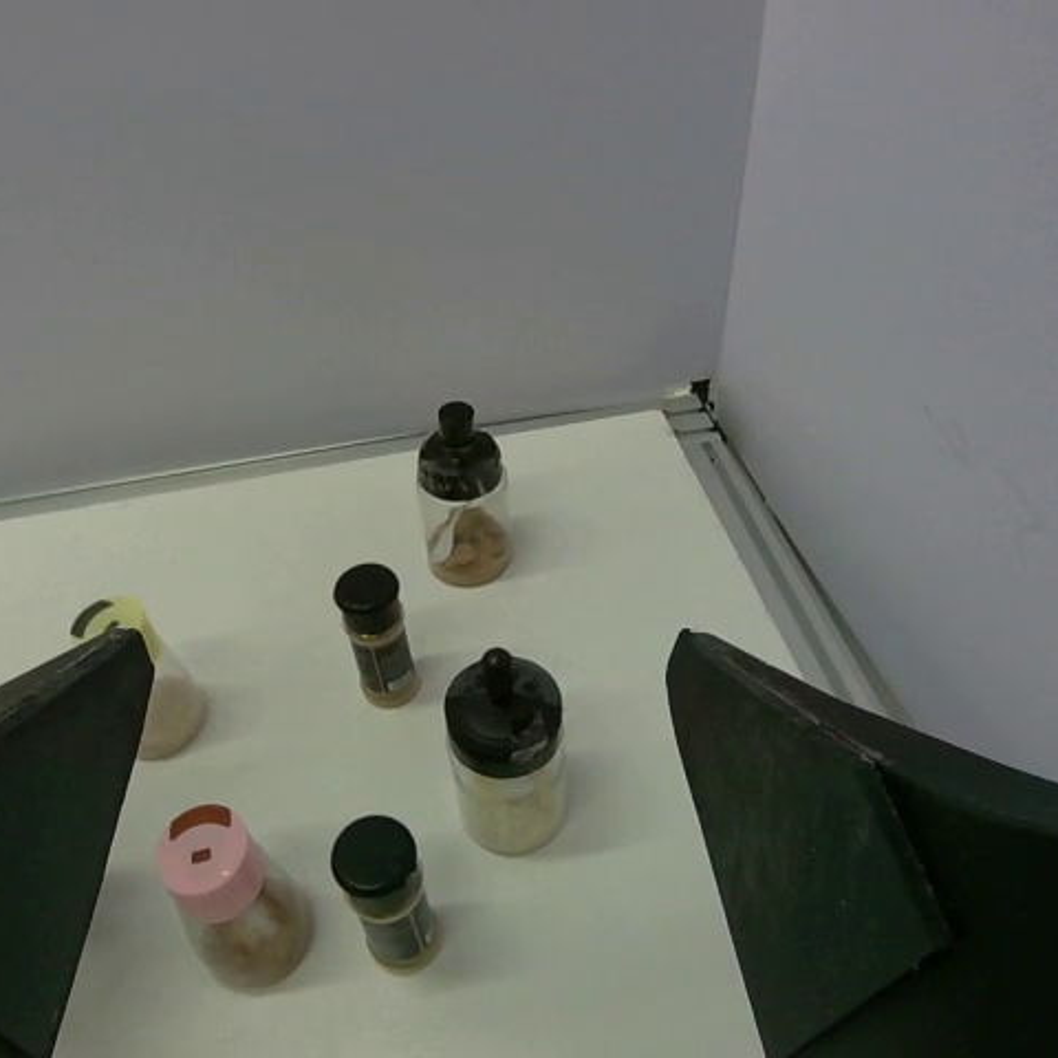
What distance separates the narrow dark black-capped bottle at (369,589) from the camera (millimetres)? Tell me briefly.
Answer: Somewhere near 526 mm.
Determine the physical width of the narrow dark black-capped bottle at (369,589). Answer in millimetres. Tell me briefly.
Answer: About 33 mm, judging by the image.
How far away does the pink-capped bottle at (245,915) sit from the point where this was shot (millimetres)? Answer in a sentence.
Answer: Its depth is about 422 mm.
